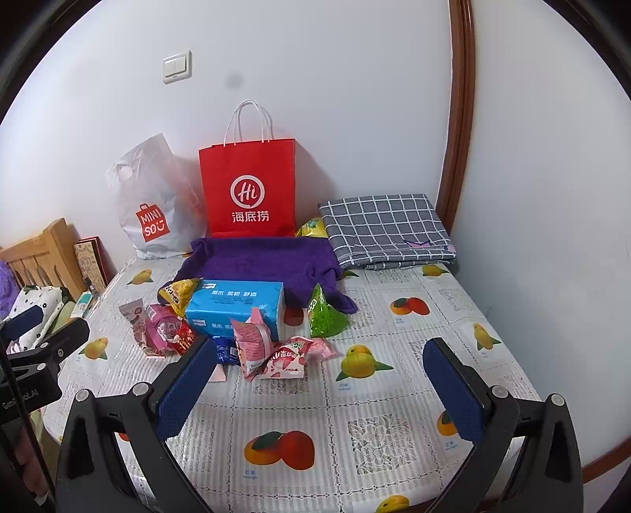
Query: How far away does the spot at (444, 241) sit from the point where this was shot? I need it in inches. Format: JSON
Result: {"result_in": 24.0}
Query: How far from the camera would you say the spot at (360, 342) is? I need it in inches. Format: JSON
Result: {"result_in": 14.7}
Query: Estimate depth: the spot at (406, 152). I need it in inches. Format: JSON
Result: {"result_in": 24.4}
Query: When you look at this photo, can you tell me which of the two, the spot at (275, 394) or the spot at (195, 172), is positioned farther away from the camera that took it? Format: JSON
Result: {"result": "spot at (195, 172)"}
